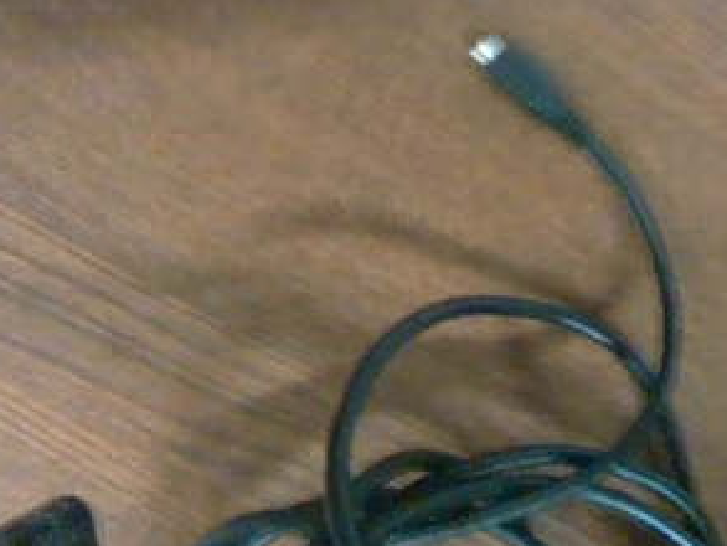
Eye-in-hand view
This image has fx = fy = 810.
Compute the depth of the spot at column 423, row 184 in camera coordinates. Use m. 0.271 meters.
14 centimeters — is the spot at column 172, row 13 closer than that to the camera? Nope.
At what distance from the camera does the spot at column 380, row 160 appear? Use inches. 10.7 inches.
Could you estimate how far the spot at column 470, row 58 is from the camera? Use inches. 11.1 inches.
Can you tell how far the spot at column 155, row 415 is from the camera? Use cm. 24.9 centimeters.
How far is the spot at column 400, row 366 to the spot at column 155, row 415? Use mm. 75 millimeters.
